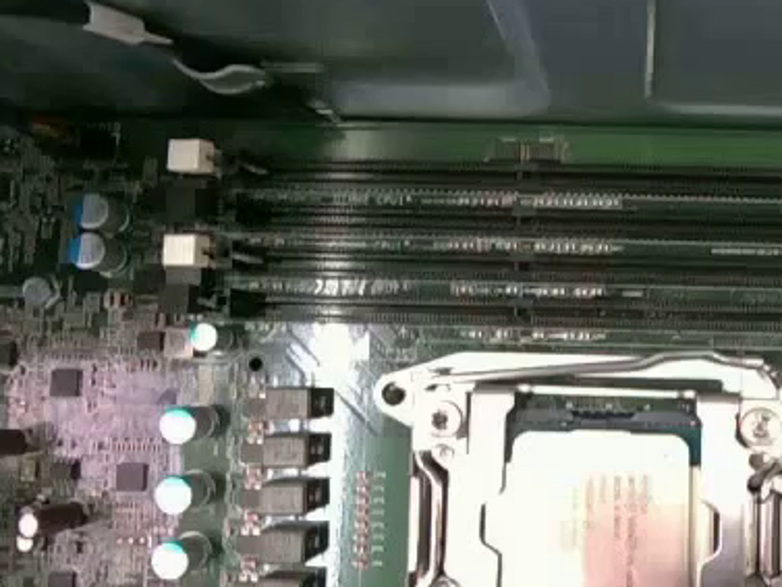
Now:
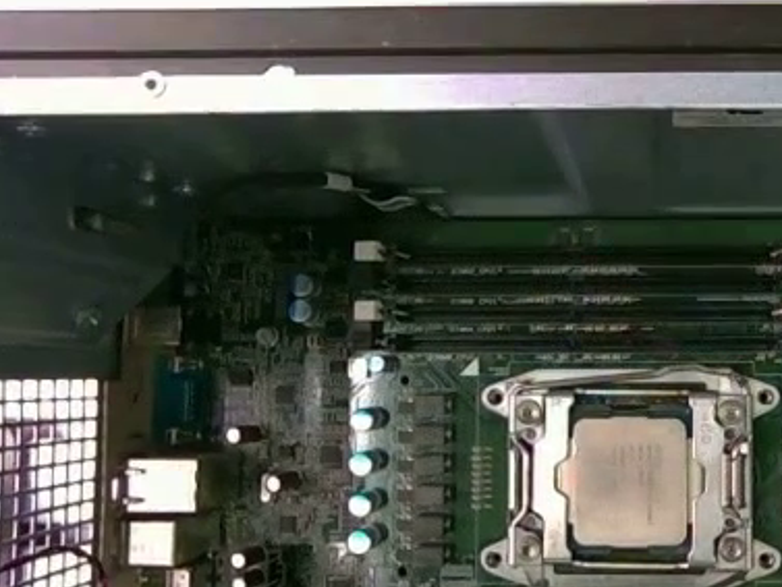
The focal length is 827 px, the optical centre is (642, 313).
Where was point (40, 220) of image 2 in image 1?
out of view
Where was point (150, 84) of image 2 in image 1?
out of view
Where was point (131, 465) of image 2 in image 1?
out of view
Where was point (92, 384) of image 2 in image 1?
out of view
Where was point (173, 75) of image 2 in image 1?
out of view
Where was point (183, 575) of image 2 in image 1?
out of view
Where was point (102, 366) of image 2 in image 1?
out of view
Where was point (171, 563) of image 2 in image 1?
out of view
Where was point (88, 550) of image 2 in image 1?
out of view
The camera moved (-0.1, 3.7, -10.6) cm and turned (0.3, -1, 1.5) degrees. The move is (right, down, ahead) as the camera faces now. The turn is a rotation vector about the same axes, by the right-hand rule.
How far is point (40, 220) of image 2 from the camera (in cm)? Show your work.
In image 1: out of view, so can't triangulate
Depth ≈ 19.3 cm
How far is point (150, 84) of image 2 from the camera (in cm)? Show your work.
In image 1: out of view, so can't triangulate
Depth ≈ 14.4 cm
